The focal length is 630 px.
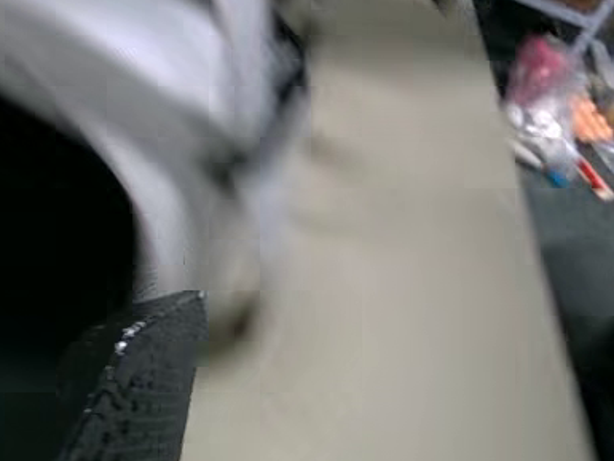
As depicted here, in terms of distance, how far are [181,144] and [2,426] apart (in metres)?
0.07

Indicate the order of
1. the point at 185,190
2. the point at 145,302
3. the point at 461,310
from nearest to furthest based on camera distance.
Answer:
the point at 145,302
the point at 185,190
the point at 461,310

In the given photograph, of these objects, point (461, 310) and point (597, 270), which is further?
point (597, 270)

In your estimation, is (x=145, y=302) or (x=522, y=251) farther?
(x=522, y=251)

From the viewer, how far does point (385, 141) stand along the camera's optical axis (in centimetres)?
25.6

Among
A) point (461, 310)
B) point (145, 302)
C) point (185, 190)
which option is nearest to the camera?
point (145, 302)

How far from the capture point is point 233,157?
0.14 m

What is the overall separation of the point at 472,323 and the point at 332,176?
0.07 meters

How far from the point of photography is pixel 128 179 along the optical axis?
118 mm

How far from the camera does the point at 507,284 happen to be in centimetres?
22.4

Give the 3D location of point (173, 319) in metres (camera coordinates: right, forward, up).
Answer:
(-0.018, 0.088, -0.012)

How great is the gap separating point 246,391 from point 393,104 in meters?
0.15

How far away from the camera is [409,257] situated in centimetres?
21.8

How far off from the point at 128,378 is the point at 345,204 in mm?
160

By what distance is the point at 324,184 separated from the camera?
22.9cm

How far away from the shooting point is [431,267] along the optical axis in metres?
0.22

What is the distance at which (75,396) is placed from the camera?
65 millimetres

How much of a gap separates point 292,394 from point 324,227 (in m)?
0.07

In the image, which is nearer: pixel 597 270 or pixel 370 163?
pixel 370 163

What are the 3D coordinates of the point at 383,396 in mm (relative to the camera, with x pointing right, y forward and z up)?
(22, 178, -48)

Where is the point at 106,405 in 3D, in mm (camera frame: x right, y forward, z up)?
(-21, 66, -18)

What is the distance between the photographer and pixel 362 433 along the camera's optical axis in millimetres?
168
